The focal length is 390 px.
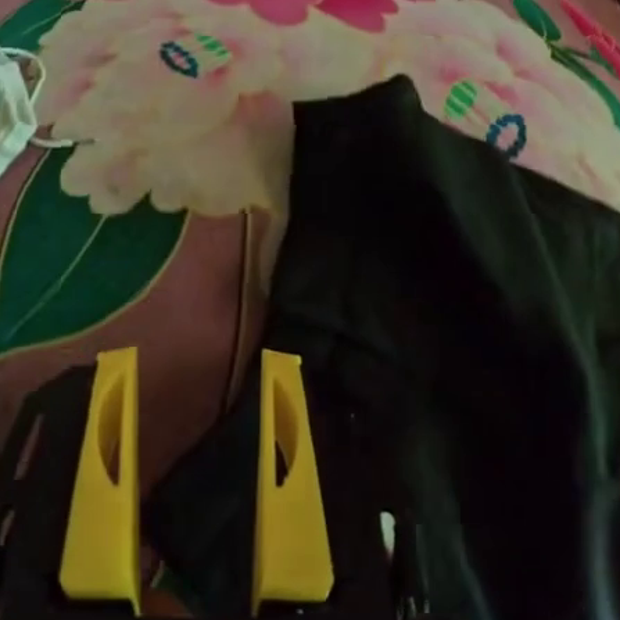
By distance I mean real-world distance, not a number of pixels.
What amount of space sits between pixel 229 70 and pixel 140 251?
0.23 meters

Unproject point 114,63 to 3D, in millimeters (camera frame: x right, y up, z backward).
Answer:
(-189, 276, -343)

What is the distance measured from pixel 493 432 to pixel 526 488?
0.180 feet

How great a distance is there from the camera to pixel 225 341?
0.27 metres

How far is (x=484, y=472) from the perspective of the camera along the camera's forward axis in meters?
0.27

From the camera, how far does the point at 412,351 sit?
0.27 metres

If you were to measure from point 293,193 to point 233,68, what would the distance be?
180 millimetres

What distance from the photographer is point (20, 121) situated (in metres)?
0.26

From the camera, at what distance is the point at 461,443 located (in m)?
0.27

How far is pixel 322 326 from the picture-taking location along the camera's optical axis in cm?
26.2

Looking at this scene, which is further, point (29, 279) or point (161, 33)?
point (161, 33)

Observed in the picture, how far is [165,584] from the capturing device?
0.660 ft

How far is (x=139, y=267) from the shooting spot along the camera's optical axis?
0.893ft

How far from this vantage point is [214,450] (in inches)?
9.01

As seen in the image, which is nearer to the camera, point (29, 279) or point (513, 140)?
point (29, 279)

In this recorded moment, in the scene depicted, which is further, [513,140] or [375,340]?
[513,140]

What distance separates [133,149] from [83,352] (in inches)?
7.42

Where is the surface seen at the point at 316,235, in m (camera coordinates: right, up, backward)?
(0.006, 0.054, -0.286)

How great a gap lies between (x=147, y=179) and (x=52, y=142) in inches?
4.33

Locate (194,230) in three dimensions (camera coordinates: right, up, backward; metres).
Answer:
(-0.087, 0.063, -0.291)

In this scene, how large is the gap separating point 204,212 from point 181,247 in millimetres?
36
